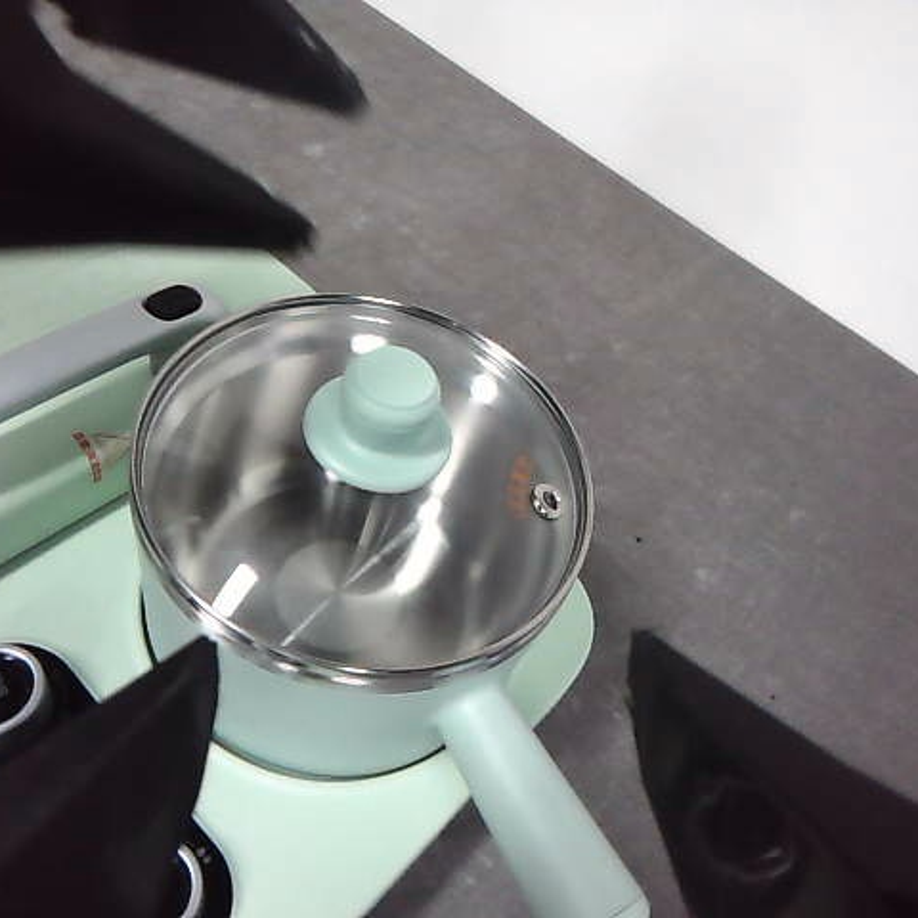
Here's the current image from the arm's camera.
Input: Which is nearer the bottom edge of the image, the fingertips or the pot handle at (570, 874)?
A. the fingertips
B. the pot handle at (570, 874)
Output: B
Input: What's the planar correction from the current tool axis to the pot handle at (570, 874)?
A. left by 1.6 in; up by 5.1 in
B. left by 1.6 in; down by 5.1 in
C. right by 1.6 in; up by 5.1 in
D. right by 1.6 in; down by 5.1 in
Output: D
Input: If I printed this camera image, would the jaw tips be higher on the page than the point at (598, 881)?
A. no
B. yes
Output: B
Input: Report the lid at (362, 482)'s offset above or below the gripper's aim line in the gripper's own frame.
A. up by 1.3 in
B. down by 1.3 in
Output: B
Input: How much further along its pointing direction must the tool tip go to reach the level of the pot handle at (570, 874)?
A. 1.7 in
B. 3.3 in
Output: B
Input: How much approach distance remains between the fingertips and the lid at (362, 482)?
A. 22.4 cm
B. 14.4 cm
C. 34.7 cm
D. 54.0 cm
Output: B
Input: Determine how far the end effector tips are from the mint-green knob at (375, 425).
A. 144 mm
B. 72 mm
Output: A
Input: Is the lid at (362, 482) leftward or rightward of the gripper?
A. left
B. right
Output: A
